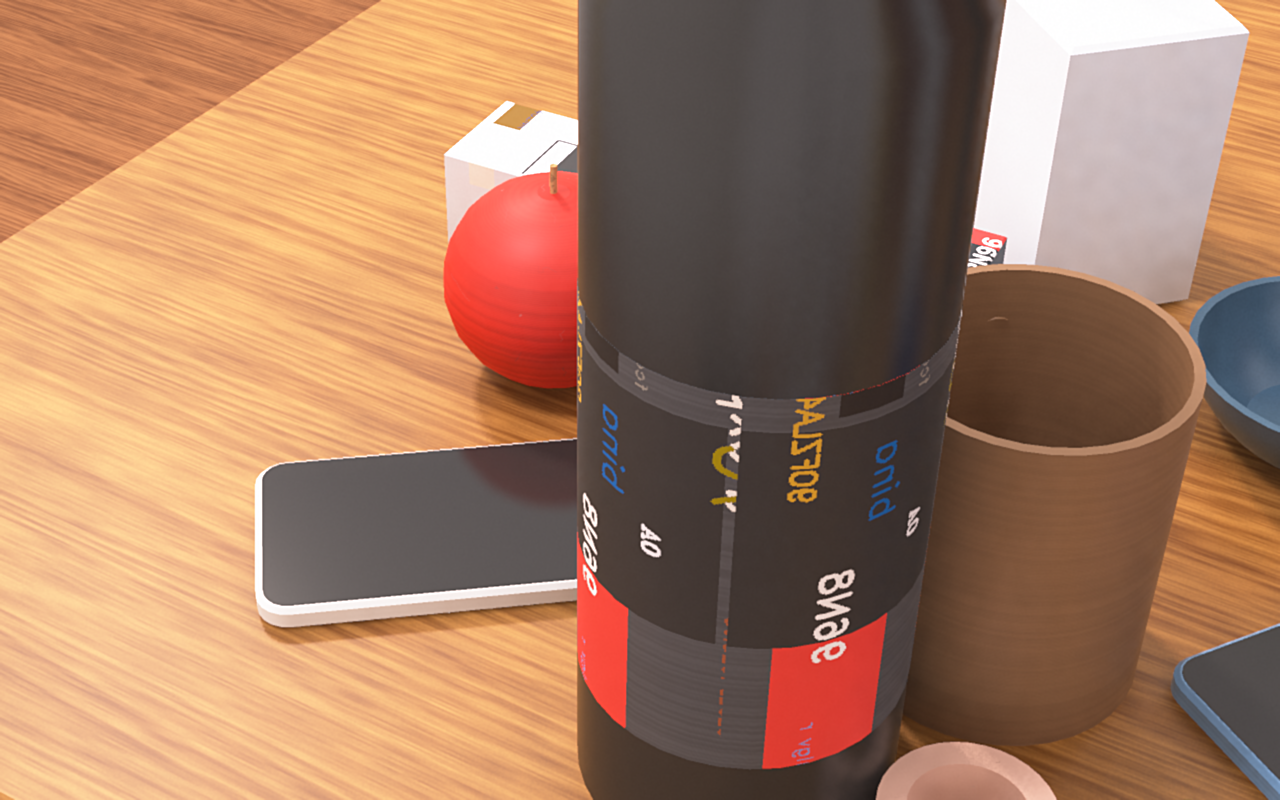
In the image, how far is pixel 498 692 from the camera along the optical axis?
0.56 m

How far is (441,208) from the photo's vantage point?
76.2 cm

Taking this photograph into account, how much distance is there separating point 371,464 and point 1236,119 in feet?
1.38

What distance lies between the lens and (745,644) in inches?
17.99

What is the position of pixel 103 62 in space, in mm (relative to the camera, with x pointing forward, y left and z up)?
(2463, 676, 425)

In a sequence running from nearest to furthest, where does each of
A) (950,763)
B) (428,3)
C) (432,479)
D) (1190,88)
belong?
(950,763), (432,479), (1190,88), (428,3)

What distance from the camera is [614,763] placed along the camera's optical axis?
1.655 feet

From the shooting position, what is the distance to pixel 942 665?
0.53 meters

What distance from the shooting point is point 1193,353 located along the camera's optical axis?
516mm

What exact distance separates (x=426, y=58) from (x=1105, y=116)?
0.33m

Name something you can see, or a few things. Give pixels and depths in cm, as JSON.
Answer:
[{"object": "mug", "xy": [1049, 518], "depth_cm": 49.3}]

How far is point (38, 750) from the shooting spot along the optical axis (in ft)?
1.76

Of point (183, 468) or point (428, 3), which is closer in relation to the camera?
point (183, 468)

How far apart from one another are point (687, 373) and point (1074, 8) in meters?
0.31

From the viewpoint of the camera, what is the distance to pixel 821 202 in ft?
1.26

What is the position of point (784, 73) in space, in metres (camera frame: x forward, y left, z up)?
(0.366, -0.027, 0.061)

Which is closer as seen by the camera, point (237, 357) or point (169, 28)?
point (237, 357)

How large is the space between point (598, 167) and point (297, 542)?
229mm
